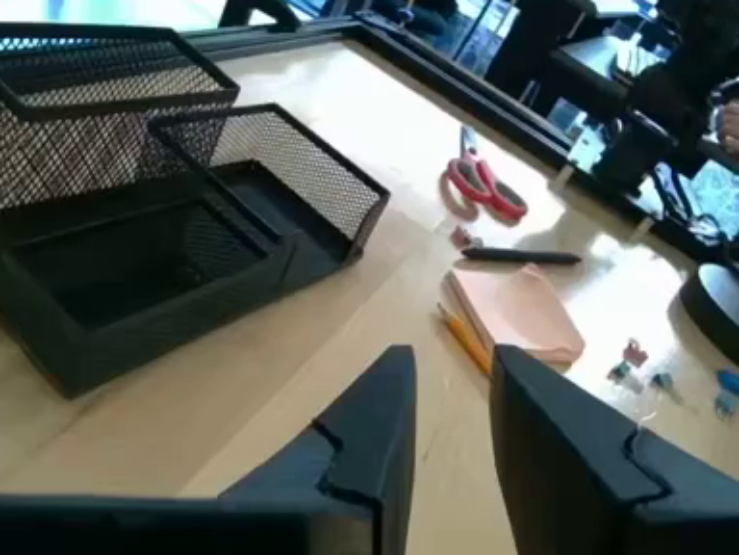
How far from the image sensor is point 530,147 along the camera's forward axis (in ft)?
2.40

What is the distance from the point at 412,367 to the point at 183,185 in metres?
0.25

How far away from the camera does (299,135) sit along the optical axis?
0.40 metres

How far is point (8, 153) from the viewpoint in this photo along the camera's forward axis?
23.2 cm

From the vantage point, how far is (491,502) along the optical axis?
29.7cm

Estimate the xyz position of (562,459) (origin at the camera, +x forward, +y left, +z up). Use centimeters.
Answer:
(6.8, -2.1, -2.0)

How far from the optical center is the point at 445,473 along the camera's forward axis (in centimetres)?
29.7

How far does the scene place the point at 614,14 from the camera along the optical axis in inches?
41.32

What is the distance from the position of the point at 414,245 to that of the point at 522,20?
2.274 feet

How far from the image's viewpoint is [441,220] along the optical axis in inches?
19.55

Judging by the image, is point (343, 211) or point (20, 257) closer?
point (20, 257)

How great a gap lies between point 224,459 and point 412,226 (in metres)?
0.26

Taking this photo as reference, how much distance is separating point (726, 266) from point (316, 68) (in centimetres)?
49.6

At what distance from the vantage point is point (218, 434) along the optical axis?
10.18 inches

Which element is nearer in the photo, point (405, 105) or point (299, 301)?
point (299, 301)

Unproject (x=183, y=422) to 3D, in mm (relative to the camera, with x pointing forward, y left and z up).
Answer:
(256, 76, -59)

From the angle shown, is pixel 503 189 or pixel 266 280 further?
pixel 503 189

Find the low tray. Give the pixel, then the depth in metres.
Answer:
[141,241], 0.311 metres
